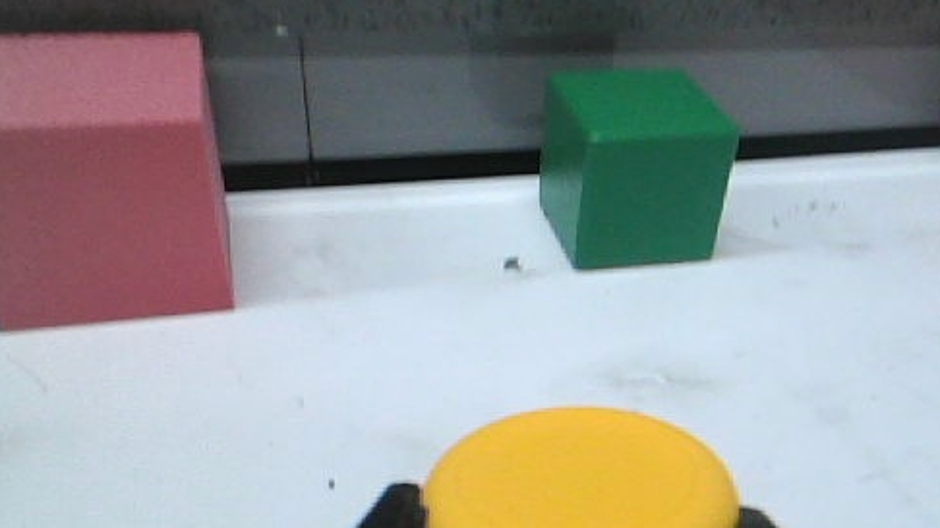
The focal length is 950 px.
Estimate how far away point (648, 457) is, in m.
0.12
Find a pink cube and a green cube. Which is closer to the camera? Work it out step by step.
Pink cube: at (93, 200), depth ≈ 23.7 cm
Green cube: at (641, 146), depth ≈ 28.1 cm
Depths: 23.7 < 28.1
Answer: pink cube
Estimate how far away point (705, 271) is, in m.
0.31
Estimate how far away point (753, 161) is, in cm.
38.3
